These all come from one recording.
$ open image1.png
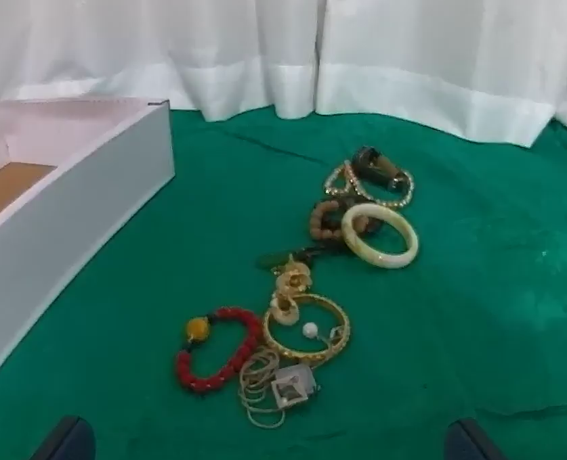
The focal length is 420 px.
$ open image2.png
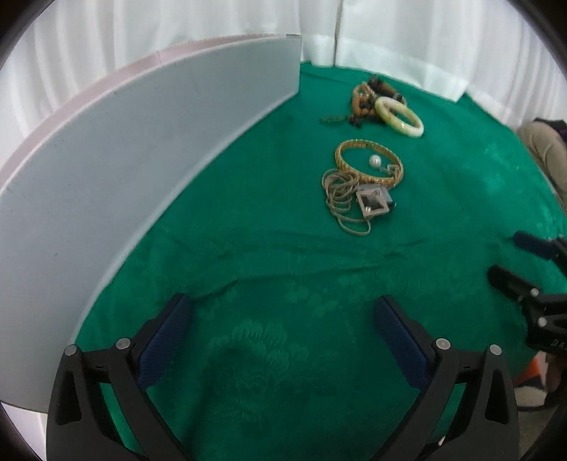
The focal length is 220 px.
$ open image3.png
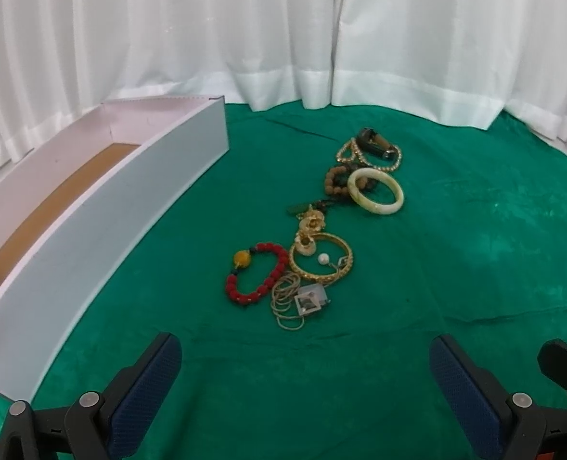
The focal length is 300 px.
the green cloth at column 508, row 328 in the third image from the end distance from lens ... 31 cm.
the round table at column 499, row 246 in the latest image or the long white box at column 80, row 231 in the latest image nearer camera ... The long white box.
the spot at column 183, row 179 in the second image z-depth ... 16 cm.
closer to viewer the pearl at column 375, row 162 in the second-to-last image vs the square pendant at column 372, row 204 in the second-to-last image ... The square pendant.
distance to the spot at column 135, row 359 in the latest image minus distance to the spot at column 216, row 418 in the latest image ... 3 cm.
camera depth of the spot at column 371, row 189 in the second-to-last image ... 16 cm.
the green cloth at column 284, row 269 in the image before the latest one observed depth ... 13 cm.
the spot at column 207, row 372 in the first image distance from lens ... 27 cm.
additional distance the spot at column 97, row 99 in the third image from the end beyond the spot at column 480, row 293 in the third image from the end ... 10 cm.
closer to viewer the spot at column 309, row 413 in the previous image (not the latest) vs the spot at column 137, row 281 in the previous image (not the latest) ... The spot at column 309, row 413 in the previous image (not the latest).
